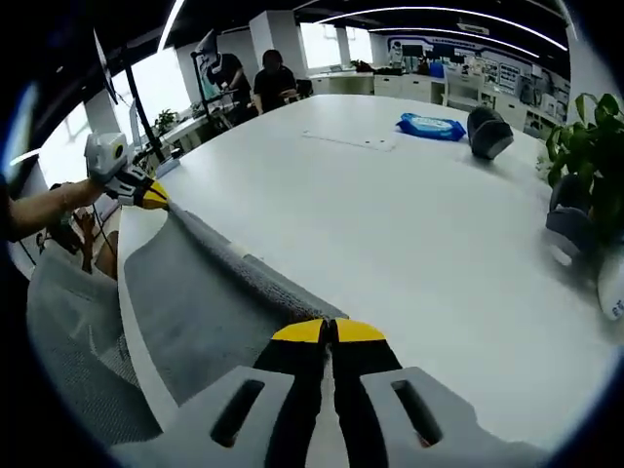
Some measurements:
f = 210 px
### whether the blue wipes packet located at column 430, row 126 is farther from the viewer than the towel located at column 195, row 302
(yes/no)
Yes

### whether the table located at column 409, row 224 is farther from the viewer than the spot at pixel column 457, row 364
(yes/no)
Yes

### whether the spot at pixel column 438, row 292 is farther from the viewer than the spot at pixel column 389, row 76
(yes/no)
No

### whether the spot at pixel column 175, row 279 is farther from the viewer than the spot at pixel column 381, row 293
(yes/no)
Yes

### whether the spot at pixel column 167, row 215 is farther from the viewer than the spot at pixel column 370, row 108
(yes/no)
No

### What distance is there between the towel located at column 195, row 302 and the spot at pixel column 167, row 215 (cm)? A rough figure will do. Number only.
27

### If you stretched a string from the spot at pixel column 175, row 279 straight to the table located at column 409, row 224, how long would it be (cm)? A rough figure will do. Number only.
32

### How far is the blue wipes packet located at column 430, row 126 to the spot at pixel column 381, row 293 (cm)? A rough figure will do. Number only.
45

